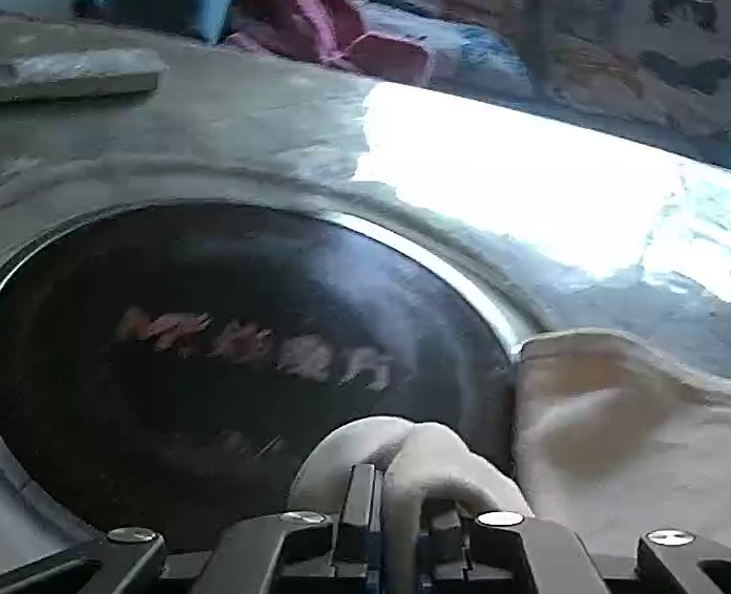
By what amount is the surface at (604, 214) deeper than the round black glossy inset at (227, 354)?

Just about 18.1 cm.

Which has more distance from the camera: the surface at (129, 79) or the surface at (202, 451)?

The surface at (129, 79), it's more distant.

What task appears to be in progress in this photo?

The gripper appears to be wiping the round dark surface with a cloth, or moving the cloth across it.

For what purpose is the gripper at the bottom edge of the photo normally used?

It is normally used to grasp, hold and move objects.

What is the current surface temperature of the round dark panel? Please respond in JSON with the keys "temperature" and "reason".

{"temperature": null, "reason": "The surface temperature cannot be determined from a photo."}

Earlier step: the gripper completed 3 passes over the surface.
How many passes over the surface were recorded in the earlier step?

3 passes

